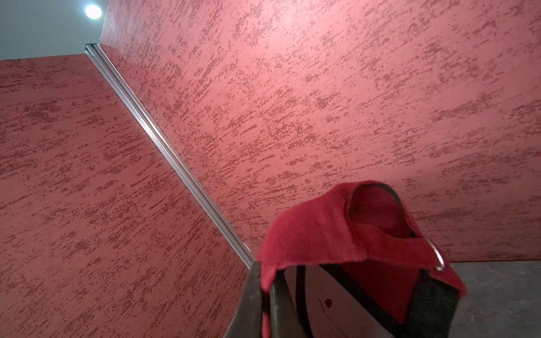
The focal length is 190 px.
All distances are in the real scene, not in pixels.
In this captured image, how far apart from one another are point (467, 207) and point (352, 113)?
0.902 feet

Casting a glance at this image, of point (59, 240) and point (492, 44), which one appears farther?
point (59, 240)

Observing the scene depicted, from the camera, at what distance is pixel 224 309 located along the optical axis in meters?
0.700

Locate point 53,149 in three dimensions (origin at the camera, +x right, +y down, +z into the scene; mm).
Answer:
(-555, -37, 493)

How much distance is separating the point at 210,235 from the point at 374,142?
2.098 ft

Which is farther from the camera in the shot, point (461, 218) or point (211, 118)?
point (211, 118)

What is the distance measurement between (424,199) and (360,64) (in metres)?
0.286

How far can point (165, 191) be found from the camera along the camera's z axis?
66.7 cm

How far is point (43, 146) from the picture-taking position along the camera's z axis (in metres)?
0.481

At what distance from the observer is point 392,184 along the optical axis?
0.404 meters

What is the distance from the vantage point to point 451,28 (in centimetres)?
26.2

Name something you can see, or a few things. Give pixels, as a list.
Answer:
- buckle (439,258)

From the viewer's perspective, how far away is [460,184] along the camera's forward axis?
13.72 inches

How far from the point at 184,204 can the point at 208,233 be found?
0.466 ft

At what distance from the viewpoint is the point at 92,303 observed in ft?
1.537

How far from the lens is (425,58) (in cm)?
28.8

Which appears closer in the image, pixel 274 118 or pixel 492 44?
pixel 492 44

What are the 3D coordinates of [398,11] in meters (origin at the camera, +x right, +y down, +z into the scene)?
(0.192, -0.210, 0.276)
